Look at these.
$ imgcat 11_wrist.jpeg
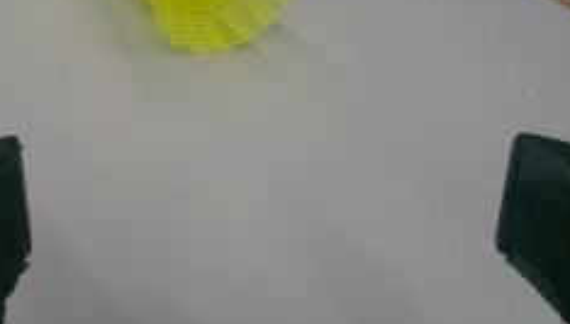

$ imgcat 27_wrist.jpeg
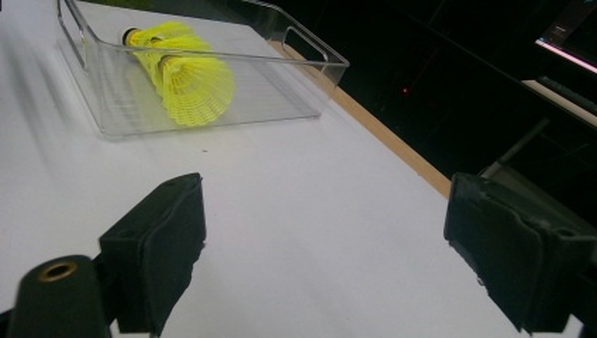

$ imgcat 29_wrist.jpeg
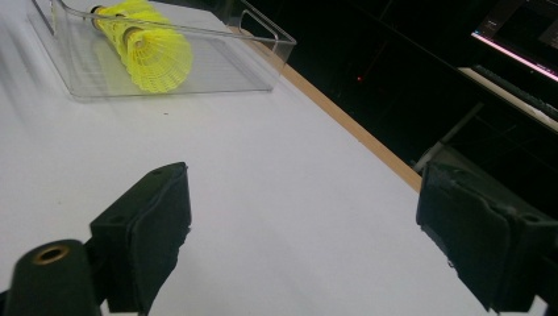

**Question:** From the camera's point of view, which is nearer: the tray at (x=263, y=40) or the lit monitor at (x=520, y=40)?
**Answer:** the tray

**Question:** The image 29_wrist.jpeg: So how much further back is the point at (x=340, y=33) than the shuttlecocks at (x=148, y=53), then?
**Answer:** about 116.2 cm

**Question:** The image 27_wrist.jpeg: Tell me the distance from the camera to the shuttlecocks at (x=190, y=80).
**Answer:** about 24.1 cm

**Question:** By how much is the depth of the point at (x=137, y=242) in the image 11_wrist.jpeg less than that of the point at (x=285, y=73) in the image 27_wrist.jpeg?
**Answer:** 15.6 cm

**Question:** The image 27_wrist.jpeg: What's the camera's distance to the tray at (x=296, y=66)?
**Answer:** about 29.9 cm

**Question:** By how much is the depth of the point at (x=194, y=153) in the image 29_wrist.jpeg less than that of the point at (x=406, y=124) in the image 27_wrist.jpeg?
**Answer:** 146.7 cm

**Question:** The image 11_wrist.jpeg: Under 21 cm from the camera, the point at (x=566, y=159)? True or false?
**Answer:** true

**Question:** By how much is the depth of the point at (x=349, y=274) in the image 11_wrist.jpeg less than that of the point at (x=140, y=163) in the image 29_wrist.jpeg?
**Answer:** 6.8 cm

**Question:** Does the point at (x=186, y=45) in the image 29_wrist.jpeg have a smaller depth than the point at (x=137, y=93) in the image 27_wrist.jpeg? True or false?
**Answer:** false

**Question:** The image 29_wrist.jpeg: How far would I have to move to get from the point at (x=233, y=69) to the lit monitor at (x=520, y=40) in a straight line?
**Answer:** about 142.3 cm

